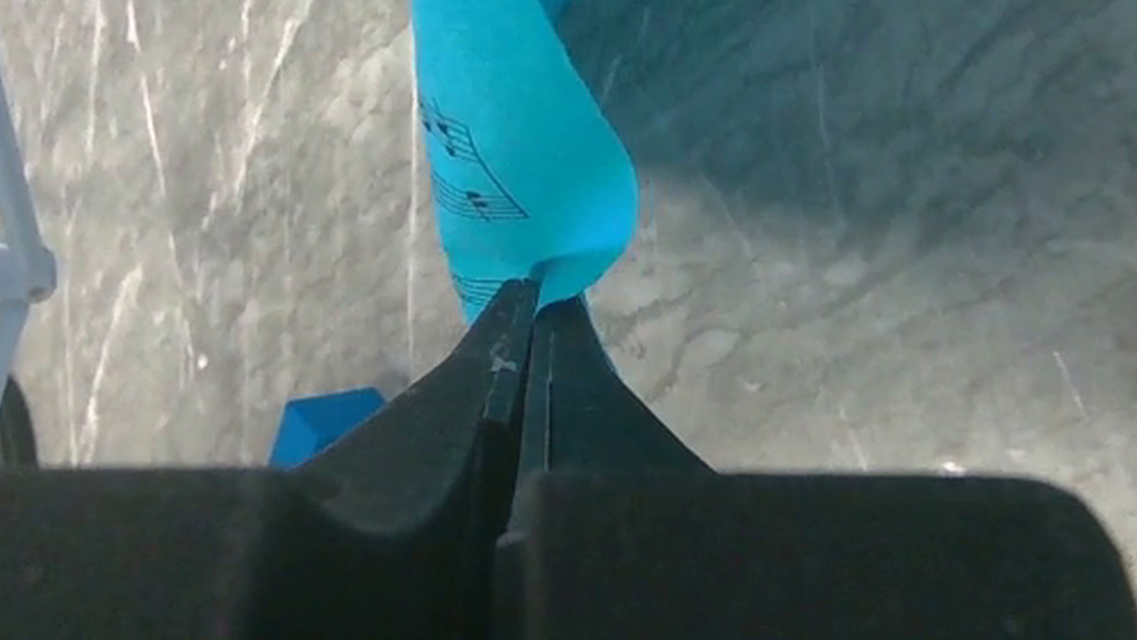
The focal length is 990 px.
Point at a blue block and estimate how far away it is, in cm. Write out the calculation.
Location: (333, 408)
Endpoints: (273, 446), (362, 387)
Span in the image = sqrt((362 - 273)^2 + (446 - 387)^2) = 107 px
Real span: about 3.2 cm
Depth = focal length * real span / span in the image = 990 * 3.2 / 107 = 29.6 cm
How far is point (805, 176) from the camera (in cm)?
21.7
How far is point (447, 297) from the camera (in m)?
0.30
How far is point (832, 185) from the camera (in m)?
0.21
